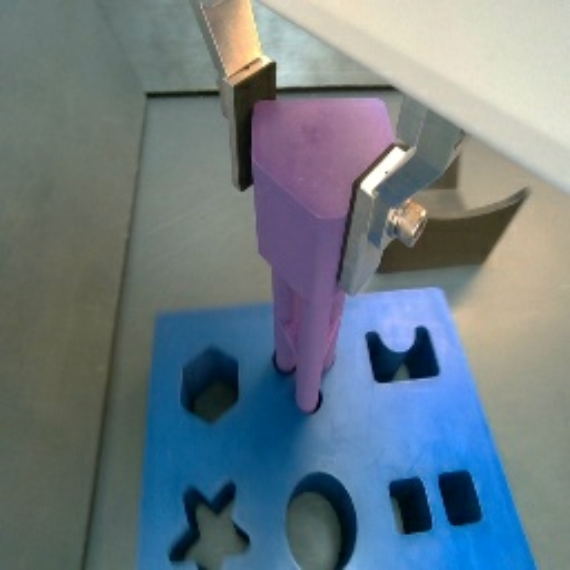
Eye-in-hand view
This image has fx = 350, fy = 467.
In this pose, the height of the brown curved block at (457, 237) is 6.3 centimetres.
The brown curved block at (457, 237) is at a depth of 32.5 centimetres.
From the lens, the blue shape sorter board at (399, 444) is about 22.9 centimetres away.
